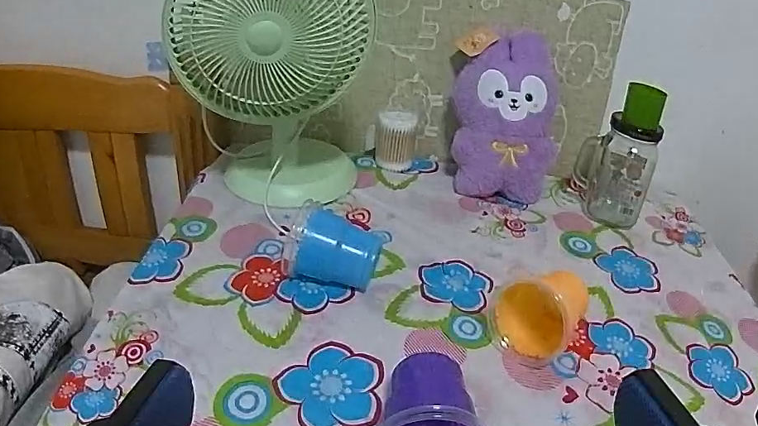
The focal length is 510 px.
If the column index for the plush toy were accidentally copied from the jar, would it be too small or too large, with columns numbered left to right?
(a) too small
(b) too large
b
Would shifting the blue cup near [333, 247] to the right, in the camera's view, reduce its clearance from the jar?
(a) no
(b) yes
b
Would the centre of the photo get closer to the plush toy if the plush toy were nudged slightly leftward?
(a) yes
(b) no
a
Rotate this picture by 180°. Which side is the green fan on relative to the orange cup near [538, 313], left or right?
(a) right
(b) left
a
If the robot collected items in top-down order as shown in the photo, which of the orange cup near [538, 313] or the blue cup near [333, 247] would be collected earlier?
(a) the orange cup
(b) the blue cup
b
